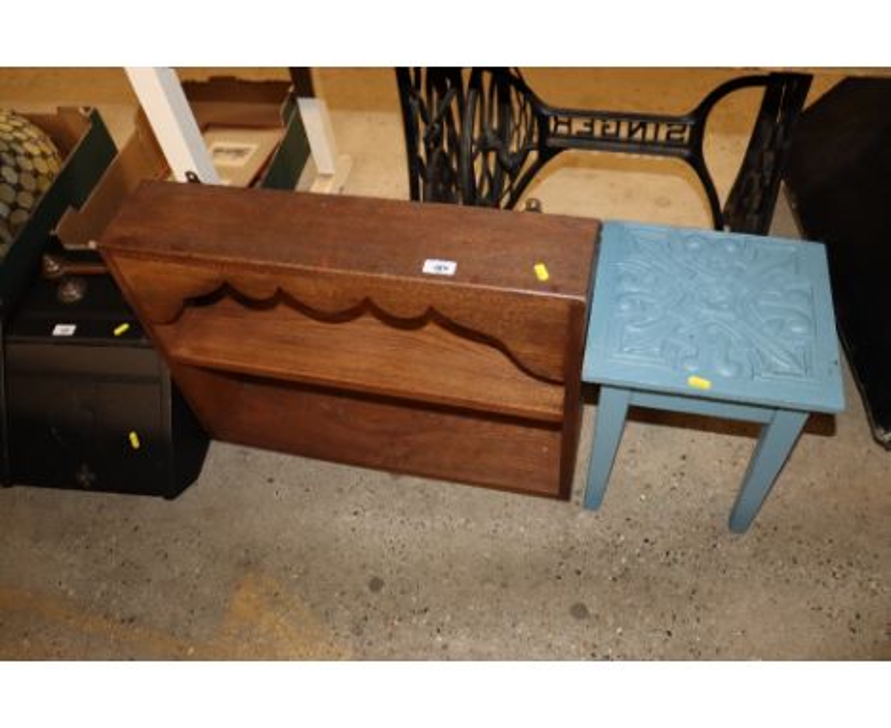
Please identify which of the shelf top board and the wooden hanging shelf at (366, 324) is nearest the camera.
the shelf top board

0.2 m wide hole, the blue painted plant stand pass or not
no

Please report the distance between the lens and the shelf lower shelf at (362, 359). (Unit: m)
1.33 m

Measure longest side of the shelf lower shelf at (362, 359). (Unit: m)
0.55 m

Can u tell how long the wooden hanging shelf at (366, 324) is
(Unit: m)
0.63 m

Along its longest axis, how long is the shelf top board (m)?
0.56 m

